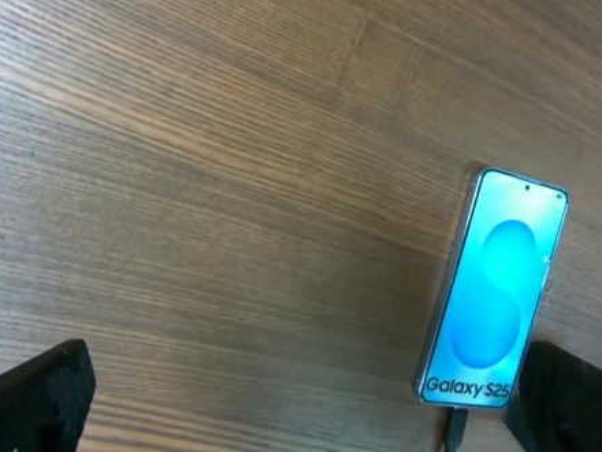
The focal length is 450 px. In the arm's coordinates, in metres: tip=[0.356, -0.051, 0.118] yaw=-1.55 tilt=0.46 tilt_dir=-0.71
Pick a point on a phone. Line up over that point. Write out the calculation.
Phone: pixel (517, 206)
Going straight down, the gripper lands at: (225, 242)
Gap right in the image ≈ 0.172 m
Gap up in the image ≈ 0.015 m
Image right, in the arm's axes = (cos(yaw), sin(yaw)) = (cos(-1.55), sin(-1.55)) = (0.021, -1.000)
Image up, in the arm's axes = (-sin(yaw), cos(yaw)) = (1.000, 0.021)
Move = gap right · image right + gap up · image up = 0.172 · (0.021, -1.000) + 0.015 · (1.000, 0.021) = (0.019, -0.172) m
New position = tip + move = (0.356, -0.051) + (0.019, -0.172) = (0.375, -0.223) m
Distance to move = √(0.019² + (-0.172)²) = 0.173 m
Already lined up (within 0.02 m)? 0.173 ≥ 0.02, so no
